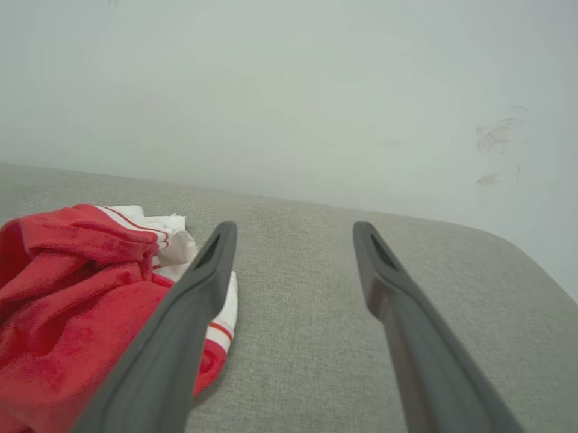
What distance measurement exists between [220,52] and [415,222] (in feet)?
1.501

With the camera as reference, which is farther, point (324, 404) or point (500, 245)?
point (500, 245)

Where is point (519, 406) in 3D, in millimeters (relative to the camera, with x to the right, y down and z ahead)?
(171, 141, 208)

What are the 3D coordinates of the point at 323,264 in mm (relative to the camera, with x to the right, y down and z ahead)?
(36, 51, 313)

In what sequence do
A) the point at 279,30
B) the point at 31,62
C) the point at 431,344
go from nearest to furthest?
the point at 431,344
the point at 279,30
the point at 31,62

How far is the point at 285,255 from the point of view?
31.9 centimetres

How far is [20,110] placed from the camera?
24.94 inches

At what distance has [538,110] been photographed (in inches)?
20.76

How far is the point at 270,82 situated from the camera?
1.817ft

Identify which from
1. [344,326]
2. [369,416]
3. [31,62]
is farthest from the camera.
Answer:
[31,62]

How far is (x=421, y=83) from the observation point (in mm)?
528

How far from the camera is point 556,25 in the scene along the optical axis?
46.0 cm

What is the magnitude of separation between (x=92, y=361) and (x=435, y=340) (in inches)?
6.34

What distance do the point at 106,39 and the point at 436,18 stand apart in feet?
1.956

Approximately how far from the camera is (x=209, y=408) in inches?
7.23

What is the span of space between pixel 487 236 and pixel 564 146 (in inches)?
11.76

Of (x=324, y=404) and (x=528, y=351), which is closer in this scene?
(x=324, y=404)

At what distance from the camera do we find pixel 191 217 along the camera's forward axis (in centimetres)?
36.4

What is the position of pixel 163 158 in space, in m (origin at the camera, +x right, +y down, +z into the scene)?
(-0.278, -0.129, 0.652)

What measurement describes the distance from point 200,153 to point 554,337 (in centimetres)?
63.2

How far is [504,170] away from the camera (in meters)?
0.589

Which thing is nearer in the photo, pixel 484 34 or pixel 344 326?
pixel 344 326

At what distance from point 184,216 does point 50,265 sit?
0.687ft
